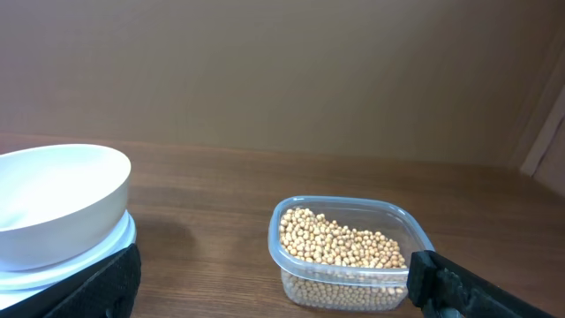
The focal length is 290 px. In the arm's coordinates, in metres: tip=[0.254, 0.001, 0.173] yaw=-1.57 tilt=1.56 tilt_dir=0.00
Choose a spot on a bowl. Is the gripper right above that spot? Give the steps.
Bowl: pixel (53, 203)
Spot straight below the gripper: below the image
Offset right in the image: about -0.267 m
Offset up in the image: about 0.214 m
Image right, in the arm's axes = (cos(yaw), sin(yaw)) = (cos(-1.57), sin(-1.57)) = (0.001, -1.000)
Image up, in the arm's axes = (-sin(yaw), cos(yaw)) = (1.000, 0.001)
Move = offset right * image right + offset up * image up = -0.267 * (0.001, -1.000) + 0.214 * (1.000, 0.001) = (0.214, 0.267) m
New position = tip + move = (0.254, 0.001) + (0.214, 0.267) = (0.468, 0.268) m
Length of the move = sqrt(0.214^2 + 0.267^2) = 0.342 m
Lined up (within 0.02 m)? 0.342 >= 0.02, so no
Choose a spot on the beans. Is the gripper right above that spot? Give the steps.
Beans: pixel (340, 243)
Spot straight below the gripper: below the image
Offset right in the image: about 0.075 m
Offset up in the image: about 0.173 m
Image right, in the arm's axes = (cos(yaw), sin(yaw)) = (cos(-1.57), sin(-1.57)) = (0.001, -1.000)
Image up, in the arm's axes = (-sin(yaw), cos(yaw)) = (1.000, 0.001)
Move = offset right * image right + offset up * image up = 0.075 * (0.001, -1.000) + 0.173 * (1.000, 0.001) = (0.173, -0.075) m
New position = tip + move = (0.254, 0.001) + (0.173, -0.075) = (0.427, -0.074) m
Length of the move = sqrt(0.173^2 + (-0.075)^2) = 0.189 m
Lined up (within 0.02 m)? 0.189 >= 0.02, so no
